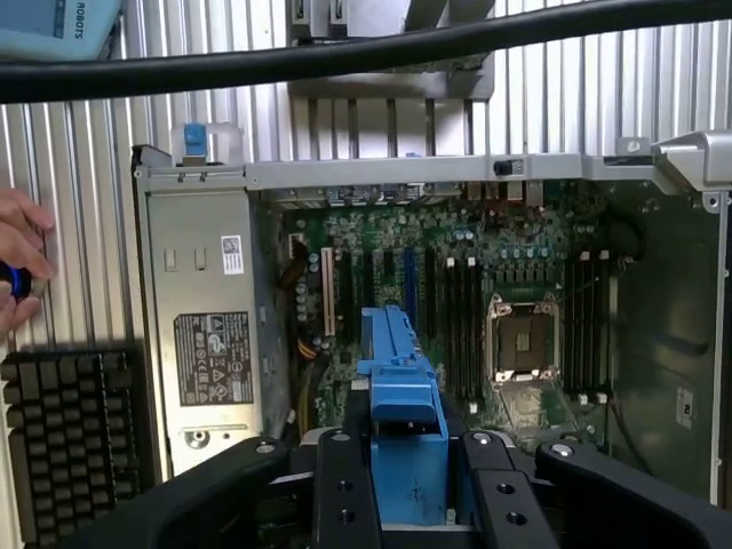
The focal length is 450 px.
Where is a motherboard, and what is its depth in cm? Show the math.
Position in the image: (496, 271)
Edges: (293, 316), (606, 316)
Apparent size = 606 - 293 = 313 px
Physical size: about 32.4 cm
Distance from the camera = focal length * physical size / apparent size = 450 * 32.4 / 313 = 46.6 cm
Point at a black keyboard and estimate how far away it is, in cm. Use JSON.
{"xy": [74, 452], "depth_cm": 44.5}
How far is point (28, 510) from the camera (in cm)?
45.1
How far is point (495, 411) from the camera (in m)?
0.473
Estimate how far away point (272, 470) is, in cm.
9.8
